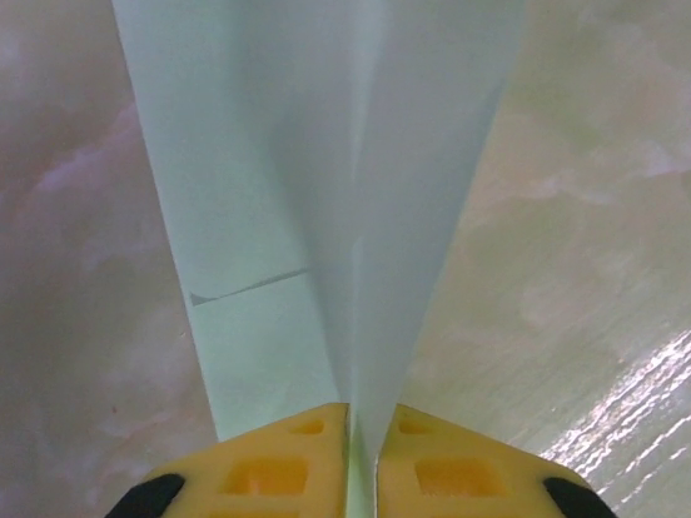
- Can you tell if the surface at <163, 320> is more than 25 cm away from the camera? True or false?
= False.
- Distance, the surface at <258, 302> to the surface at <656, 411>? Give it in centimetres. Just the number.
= 8.9
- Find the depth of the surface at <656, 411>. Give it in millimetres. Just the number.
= 104
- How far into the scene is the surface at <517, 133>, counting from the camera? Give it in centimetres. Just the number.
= 11.1
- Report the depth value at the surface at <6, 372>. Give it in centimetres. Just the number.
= 11.4
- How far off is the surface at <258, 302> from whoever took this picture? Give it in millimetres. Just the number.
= 111
